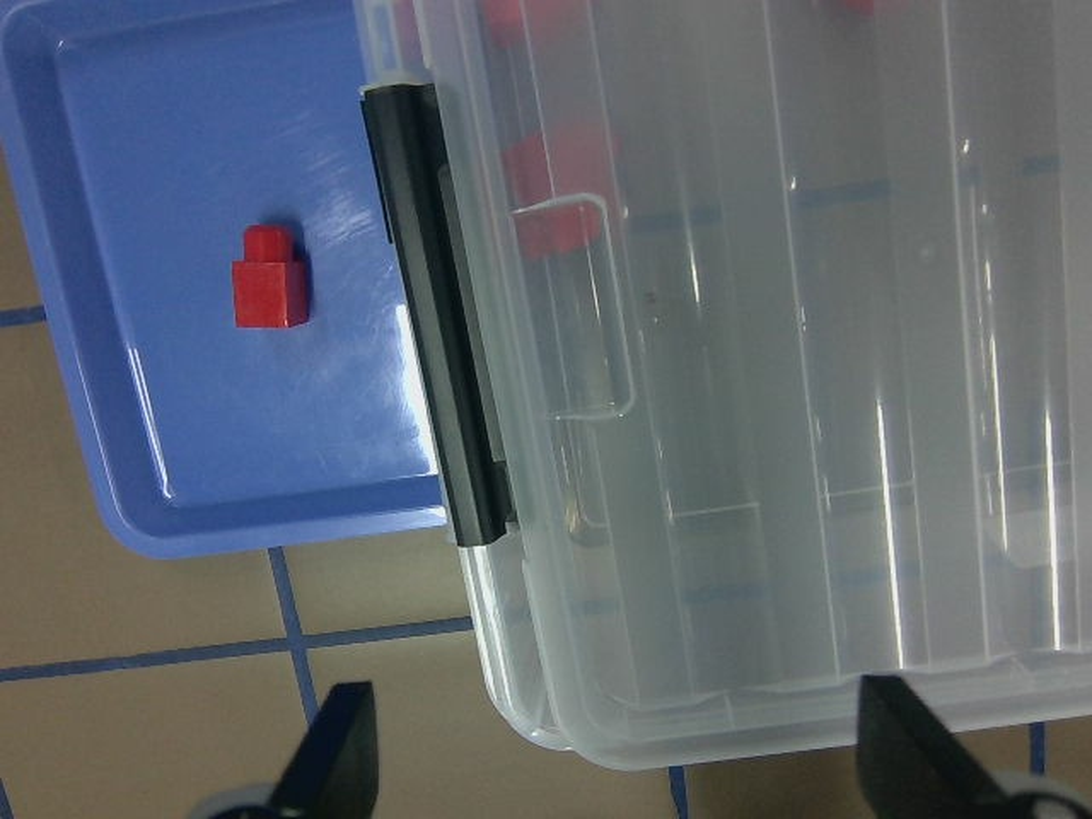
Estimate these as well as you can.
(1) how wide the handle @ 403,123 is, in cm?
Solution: Close to 2.4cm.
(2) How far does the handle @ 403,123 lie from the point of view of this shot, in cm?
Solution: 28.2cm.
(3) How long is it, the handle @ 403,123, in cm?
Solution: It's about 17.3cm long.
